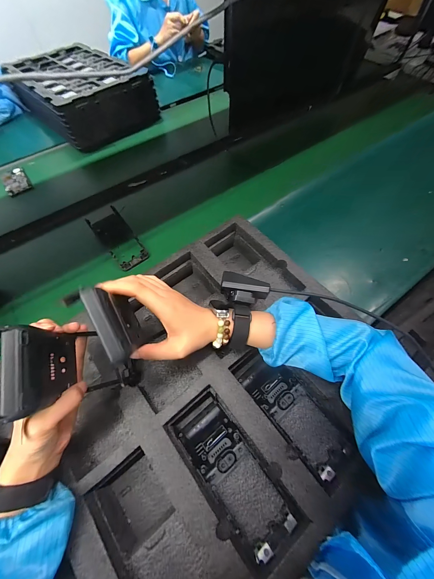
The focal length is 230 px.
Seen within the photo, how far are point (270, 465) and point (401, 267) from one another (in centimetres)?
50.6

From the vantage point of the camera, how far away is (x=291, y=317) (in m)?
0.312

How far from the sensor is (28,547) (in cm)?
22.6

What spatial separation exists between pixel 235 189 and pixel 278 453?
63.0 cm

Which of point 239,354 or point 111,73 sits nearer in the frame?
point 239,354

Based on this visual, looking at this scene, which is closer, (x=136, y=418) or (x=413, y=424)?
(x=413, y=424)

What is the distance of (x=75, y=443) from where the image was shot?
1.026ft

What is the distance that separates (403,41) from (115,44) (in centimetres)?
126.9

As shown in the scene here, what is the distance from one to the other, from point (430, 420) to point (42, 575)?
399 mm

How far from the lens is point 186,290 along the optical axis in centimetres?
48.0

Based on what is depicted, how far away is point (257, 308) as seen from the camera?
1.287 feet

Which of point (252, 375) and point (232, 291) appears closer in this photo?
point (232, 291)

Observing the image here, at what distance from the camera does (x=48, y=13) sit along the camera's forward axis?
4.487 ft

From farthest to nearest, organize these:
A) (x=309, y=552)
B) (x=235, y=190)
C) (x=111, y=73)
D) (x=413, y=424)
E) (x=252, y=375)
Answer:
(x=111, y=73) → (x=235, y=190) → (x=252, y=375) → (x=309, y=552) → (x=413, y=424)

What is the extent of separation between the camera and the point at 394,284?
0.506 meters

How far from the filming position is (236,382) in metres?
0.337

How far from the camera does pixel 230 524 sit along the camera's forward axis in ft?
0.919

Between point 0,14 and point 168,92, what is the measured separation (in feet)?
3.669

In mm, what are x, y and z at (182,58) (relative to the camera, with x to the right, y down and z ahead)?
(-166, -1107, 1109)

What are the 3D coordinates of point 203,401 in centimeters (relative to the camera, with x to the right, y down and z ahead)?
(-2.3, 18.8, 38.9)

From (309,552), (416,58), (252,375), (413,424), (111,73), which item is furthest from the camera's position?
(416,58)

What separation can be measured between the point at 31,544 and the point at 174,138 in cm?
105.1

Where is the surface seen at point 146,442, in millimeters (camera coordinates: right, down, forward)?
(-92, 201, 304)
